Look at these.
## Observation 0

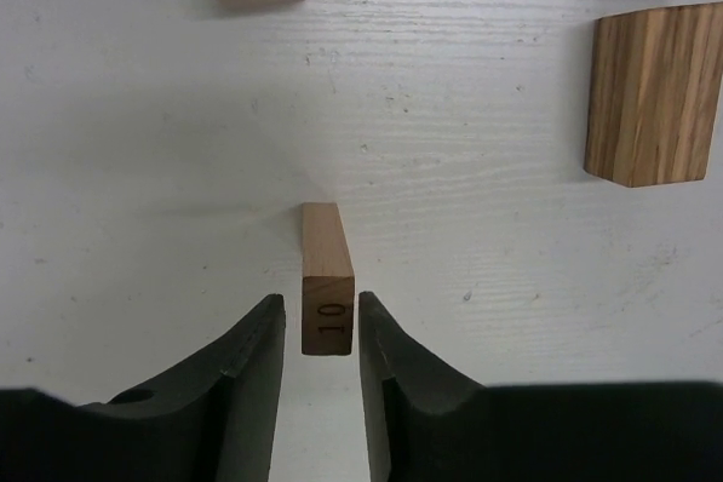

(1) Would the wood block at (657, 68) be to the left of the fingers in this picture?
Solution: no
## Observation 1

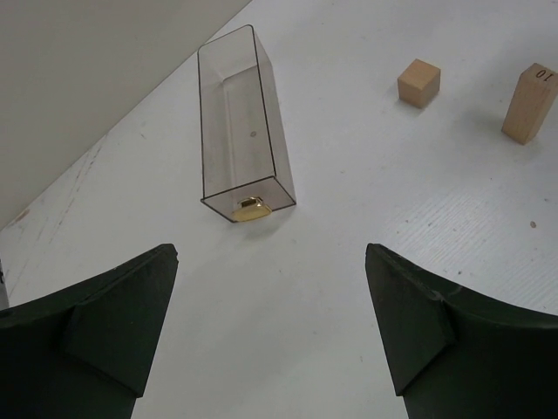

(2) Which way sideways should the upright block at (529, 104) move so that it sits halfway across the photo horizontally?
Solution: left
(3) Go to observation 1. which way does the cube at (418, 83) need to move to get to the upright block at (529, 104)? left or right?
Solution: right
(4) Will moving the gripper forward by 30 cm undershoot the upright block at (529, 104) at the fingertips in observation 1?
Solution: no
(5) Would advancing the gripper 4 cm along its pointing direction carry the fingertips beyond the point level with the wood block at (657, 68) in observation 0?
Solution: no
